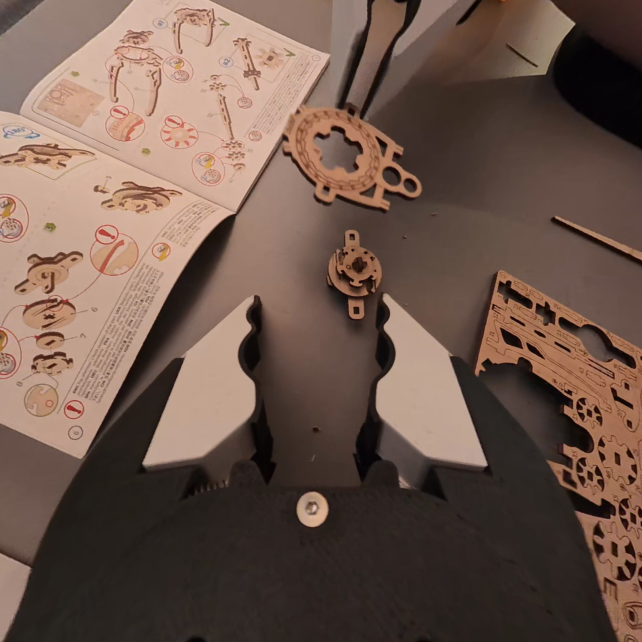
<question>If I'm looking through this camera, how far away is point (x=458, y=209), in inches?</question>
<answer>7.4 inches</answer>
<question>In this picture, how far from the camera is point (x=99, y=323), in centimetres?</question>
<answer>13.0 centimetres</answer>
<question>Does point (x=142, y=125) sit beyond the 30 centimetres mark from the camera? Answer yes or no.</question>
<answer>no</answer>
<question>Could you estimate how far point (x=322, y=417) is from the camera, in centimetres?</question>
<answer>14.4 centimetres</answer>
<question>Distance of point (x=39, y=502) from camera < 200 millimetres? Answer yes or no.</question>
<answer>yes</answer>
